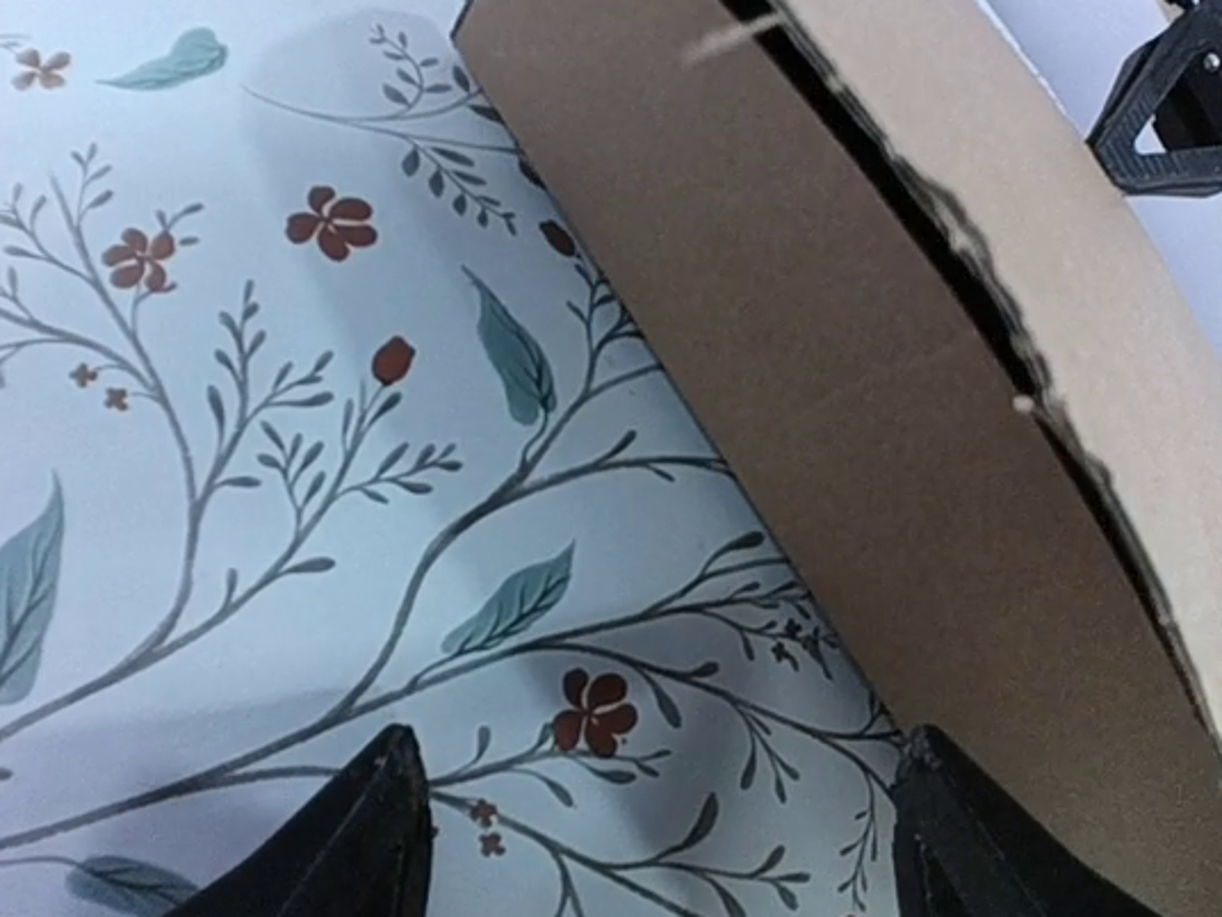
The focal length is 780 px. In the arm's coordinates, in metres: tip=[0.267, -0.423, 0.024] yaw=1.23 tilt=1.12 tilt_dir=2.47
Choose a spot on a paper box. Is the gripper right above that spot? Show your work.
Paper box: pixel (935, 350)
Where the gripper would land: (577, 782)
Gap right in the image ≈ 0.020 m
Gap up in the image ≈ 0.053 m
Image right, in the arm's axes = (cos(yaw), sin(yaw)) = (cos(1.23), sin(1.23)) = (0.334, 0.942)
Image up, in the arm's axes = (-sin(yaw), cos(yaw)) = (-0.942, 0.334)
Move = gap right × image right + gap up × image up = 0.020 × (0.334, 0.942) + 0.053 × (-0.942, 0.334) = (-0.043, 0.037) m
New position = tip + move = (0.267, -0.423) + (-0.043, 0.037) = (0.224, -0.386) m
Length of the move = √((-0.043)² + 0.037²) = 0.057 m
Lined up (within 0.02 m)? 0.057 ≥ 0.02, so no
